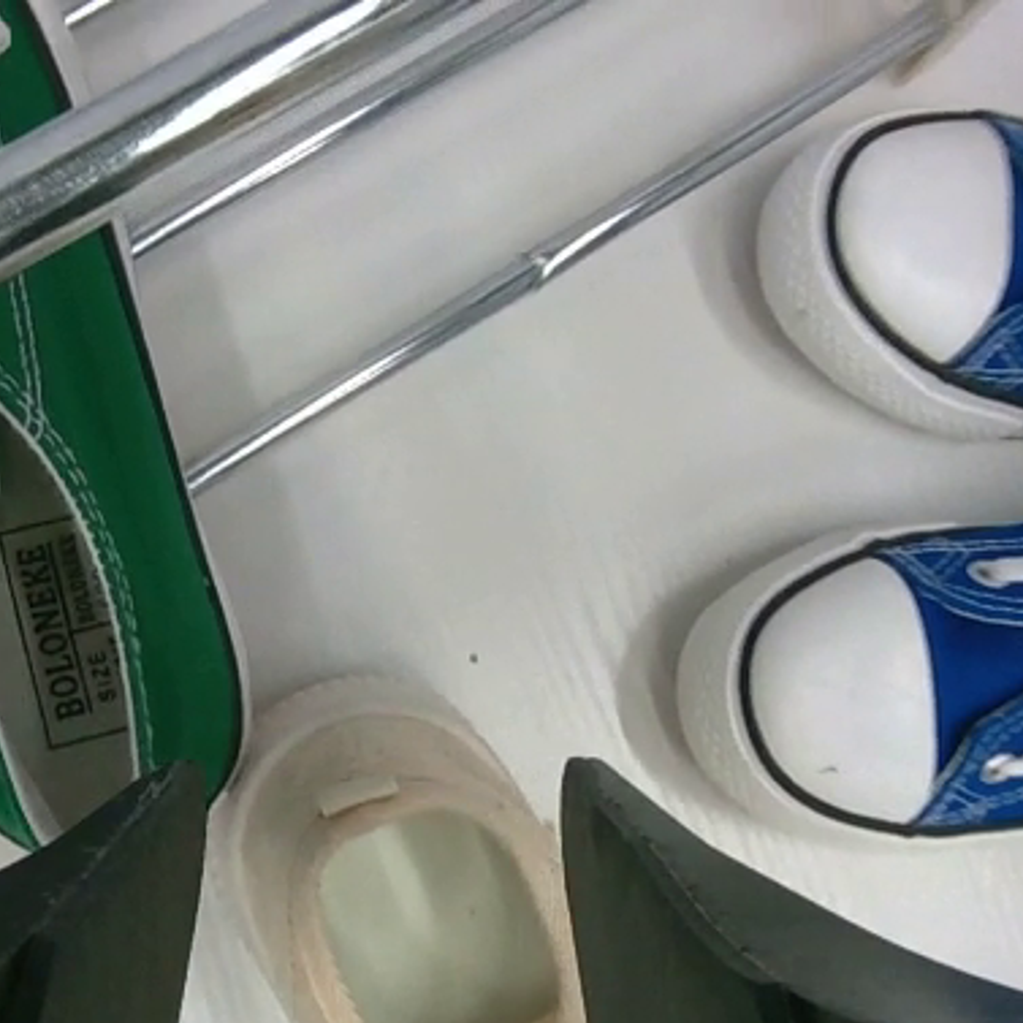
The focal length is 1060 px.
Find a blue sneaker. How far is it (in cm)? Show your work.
Location: (999, 278)
Edges: (992, 115), (996, 435)
Apparent size = sqrt((996 - 992)^2 + (435 - 115)^2) = 320 px
True size: about 8.6 cm
Depth = focal length * true size / apparent size = 1060 * 8.6 / 320 = 28.5 cm
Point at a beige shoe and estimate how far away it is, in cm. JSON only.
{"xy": [392, 869], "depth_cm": 24.5}
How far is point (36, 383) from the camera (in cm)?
18.7
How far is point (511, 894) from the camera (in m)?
0.23
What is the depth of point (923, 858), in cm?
30.9
